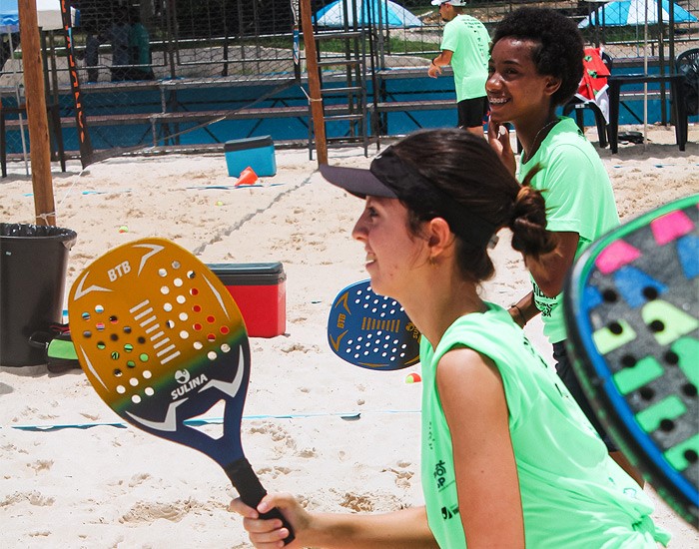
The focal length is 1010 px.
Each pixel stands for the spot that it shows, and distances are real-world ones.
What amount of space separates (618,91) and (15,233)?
8.09 meters

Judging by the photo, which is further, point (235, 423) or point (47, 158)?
point (47, 158)

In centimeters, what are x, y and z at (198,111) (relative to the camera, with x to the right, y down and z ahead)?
(-228, -246, 1516)

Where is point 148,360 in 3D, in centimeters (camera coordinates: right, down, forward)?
(-33, 14, 167)

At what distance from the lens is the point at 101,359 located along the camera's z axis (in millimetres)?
1688

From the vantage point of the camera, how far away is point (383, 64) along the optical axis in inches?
565

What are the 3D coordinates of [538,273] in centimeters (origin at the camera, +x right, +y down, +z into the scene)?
(42, 0, 221)

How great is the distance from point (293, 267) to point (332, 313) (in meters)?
4.50

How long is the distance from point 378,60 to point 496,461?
1399 cm

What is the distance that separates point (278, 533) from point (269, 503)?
57mm

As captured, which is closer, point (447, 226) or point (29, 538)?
point (447, 226)

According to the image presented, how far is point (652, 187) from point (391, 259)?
7.74m

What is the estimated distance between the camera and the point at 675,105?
37.7ft

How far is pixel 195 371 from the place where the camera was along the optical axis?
66.2 inches

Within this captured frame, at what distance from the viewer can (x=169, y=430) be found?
169 centimetres

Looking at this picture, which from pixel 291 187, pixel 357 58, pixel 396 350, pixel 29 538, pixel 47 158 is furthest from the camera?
pixel 357 58

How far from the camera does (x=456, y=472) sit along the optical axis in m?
1.36

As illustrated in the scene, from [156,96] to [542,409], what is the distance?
46.6ft

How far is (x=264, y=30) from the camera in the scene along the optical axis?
1516 cm

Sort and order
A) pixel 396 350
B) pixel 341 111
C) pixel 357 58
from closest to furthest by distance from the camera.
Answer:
pixel 396 350
pixel 357 58
pixel 341 111

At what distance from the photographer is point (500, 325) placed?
57.7 inches

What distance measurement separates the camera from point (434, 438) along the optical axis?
1448 mm

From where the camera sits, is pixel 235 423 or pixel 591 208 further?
pixel 591 208
